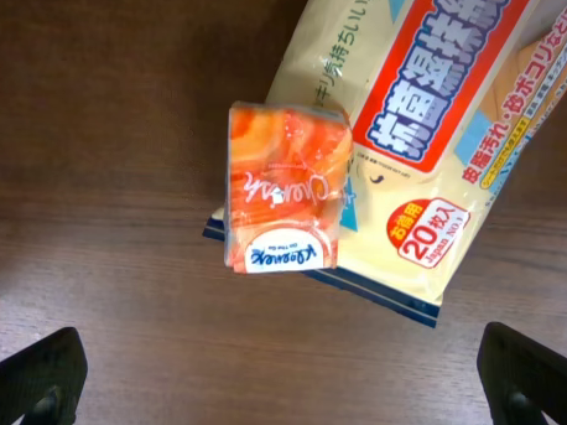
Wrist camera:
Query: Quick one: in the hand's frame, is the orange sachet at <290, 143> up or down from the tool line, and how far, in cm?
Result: Go 2 centimetres up.
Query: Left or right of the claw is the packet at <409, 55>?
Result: right
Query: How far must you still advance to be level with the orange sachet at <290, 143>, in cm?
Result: The orange sachet at <290, 143>: 9 centimetres.
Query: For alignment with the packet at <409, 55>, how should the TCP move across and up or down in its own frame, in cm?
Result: You'd move 6 centimetres right and 5 centimetres up.
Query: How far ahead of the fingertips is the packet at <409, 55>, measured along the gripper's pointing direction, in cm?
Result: 12 centimetres ahead.
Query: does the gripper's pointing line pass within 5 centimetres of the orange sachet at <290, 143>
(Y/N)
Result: Y
